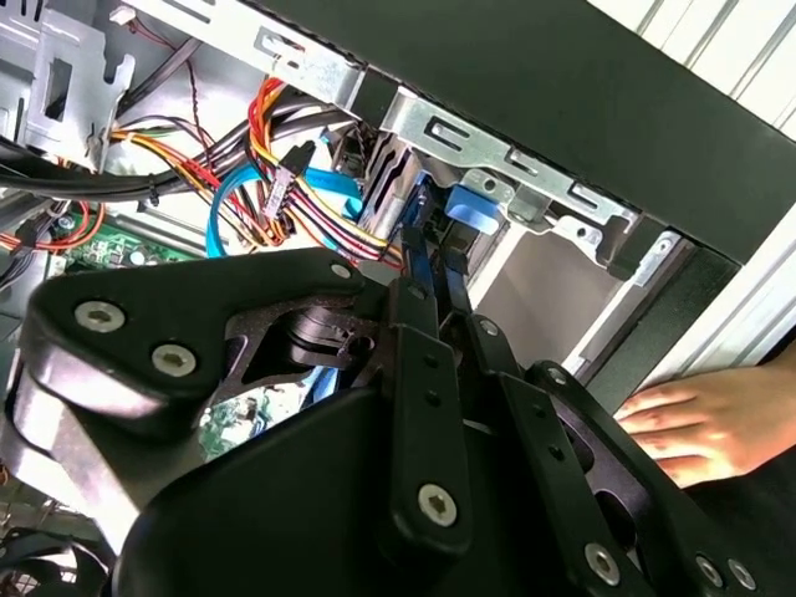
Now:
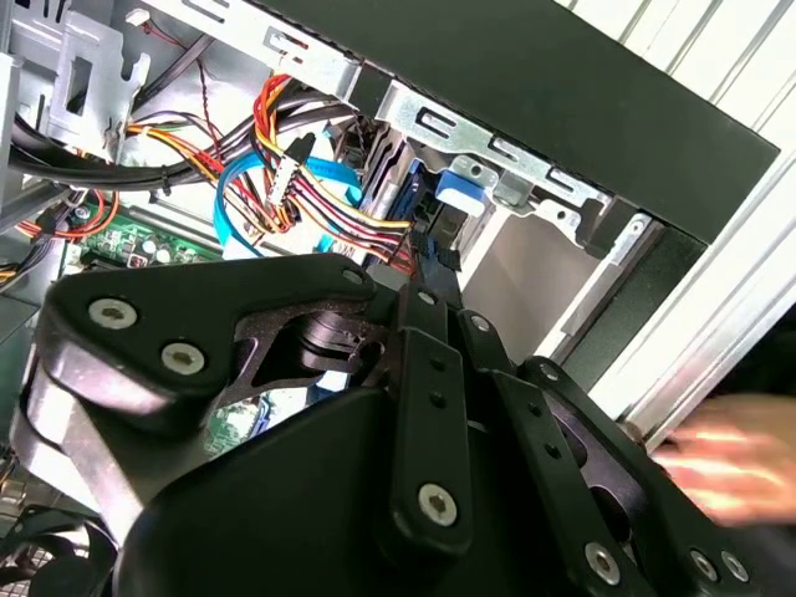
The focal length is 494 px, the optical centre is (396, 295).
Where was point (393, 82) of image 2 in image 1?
[400, 89]
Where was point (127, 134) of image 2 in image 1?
[111, 141]
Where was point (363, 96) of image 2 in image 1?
[367, 105]
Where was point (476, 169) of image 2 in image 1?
[490, 184]
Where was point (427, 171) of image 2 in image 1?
[435, 184]
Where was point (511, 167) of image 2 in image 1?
[530, 182]
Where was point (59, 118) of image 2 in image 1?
[37, 124]
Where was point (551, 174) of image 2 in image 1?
[573, 190]
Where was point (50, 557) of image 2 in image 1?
[35, 583]
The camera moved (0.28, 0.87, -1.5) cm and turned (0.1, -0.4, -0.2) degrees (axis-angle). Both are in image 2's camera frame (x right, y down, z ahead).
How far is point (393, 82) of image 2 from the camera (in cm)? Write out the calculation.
In image 1: (400, 89)
Lens distortion: small
With the camera's turn undone = (400, 89) rotated by (-0.1, 0.4, 0.2) degrees = (404, 90)
Shift in x = 404 - 393 = 11 px
Pixels from centre = 404 - 396 = 8 px
Depth = (focal length * move right - pixels from centre * move ahead) / shift = (494 * 0.28 - 8 * (-1.5)) / 11 = (138.32 - (-12)) / 11 = 150.32 / 11 = 13.7 cm
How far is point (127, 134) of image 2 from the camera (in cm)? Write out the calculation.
In image 1: (111, 141)
Lens distortion: small
With the camera's turn undone = (111, 141) rotated by (-0.1, 0.4, 0.2) degrees = (116, 142)
Shift in x = 116 - 127 = -11 px
Pixels from centre = 116 - 396 = -280 px
Depth = (focal length * move right - pixels from centre * move ahead) / shift = (494 * 0.28 - (-280) * (-1.5)) / (-11) = (138.32 - 420) / (-11) = -281.68 / (-11) = 25.6 cm
